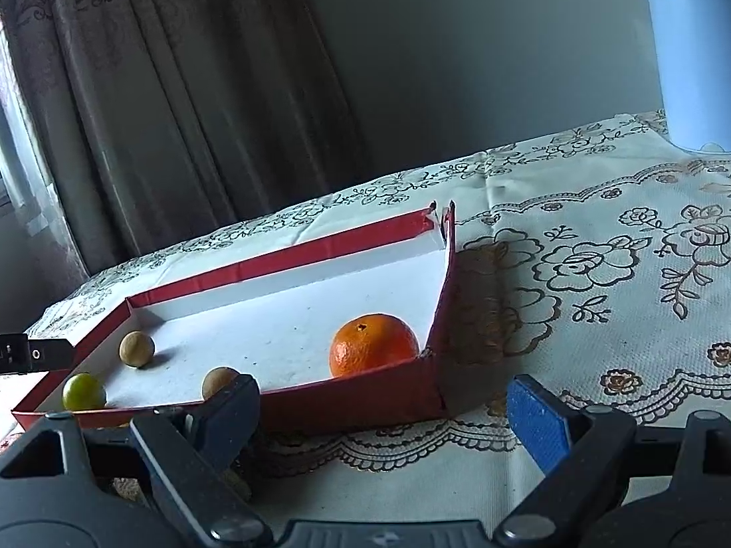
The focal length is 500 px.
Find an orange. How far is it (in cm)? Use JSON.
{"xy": [372, 341], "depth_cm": 23.1}
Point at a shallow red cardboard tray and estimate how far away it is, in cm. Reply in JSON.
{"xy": [394, 395], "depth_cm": 21.5}
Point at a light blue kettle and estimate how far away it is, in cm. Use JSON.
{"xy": [730, 74], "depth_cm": 34.7}
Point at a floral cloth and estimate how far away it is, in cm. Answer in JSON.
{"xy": [656, 281], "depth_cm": 24.8}
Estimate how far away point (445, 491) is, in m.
0.175
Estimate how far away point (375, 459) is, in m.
0.205
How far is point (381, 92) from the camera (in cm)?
129.3
